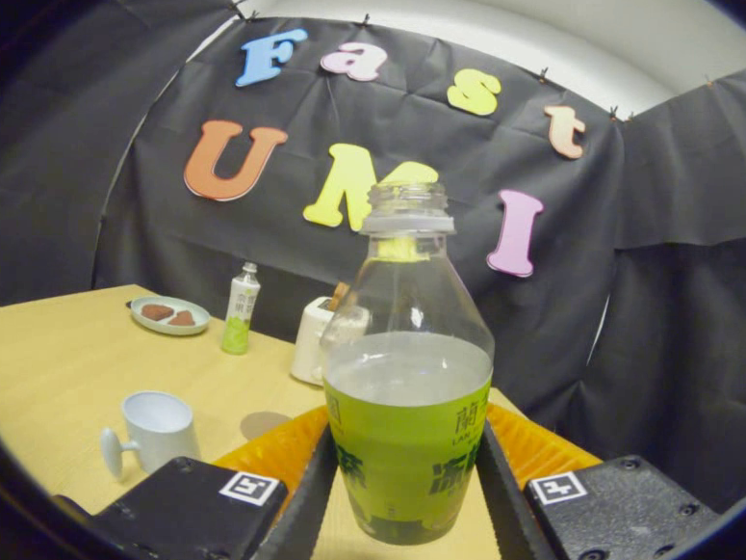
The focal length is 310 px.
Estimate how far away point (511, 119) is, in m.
0.977
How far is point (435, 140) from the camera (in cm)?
92.8
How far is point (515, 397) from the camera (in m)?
0.947
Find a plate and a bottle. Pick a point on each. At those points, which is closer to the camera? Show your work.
Plate: at (181, 330), depth ≈ 53.2 cm
Bottle: at (407, 344), depth ≈ 8.6 cm
Compare the depths: 8.6 < 53.2
Closer to the camera: bottle
